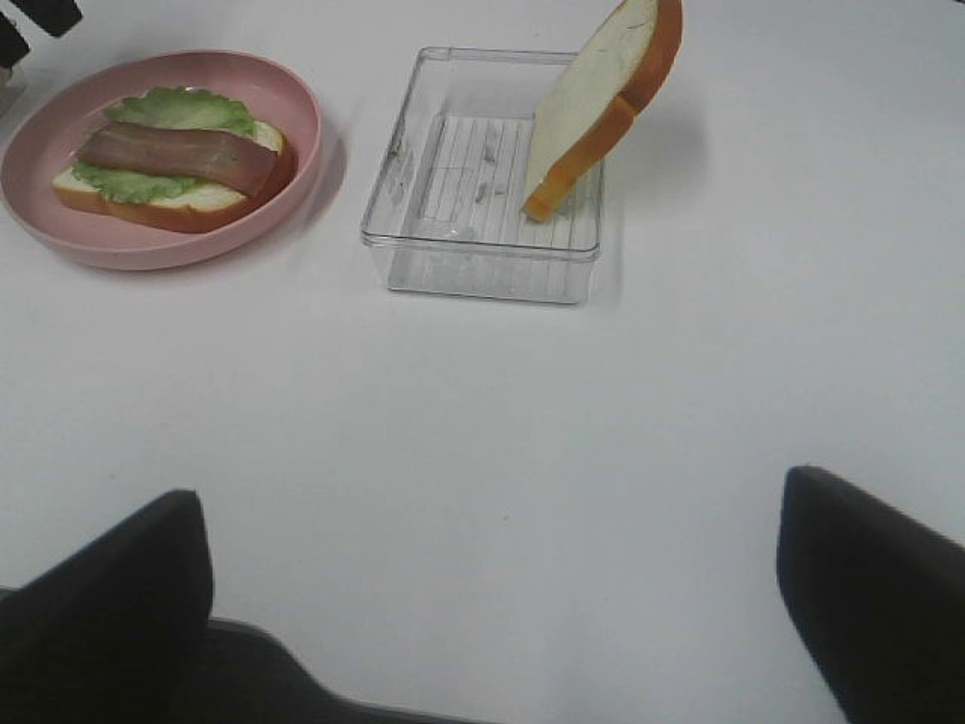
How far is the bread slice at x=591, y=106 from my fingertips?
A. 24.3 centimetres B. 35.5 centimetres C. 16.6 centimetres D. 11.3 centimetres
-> B. 35.5 centimetres
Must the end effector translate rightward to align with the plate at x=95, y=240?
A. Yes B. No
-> B. No
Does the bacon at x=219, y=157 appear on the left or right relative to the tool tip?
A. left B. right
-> A. left
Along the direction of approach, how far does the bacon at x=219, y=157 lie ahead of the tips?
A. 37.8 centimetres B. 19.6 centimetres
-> A. 37.8 centimetres
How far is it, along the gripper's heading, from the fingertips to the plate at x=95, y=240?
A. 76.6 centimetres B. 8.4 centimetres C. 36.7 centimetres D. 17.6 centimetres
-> C. 36.7 centimetres
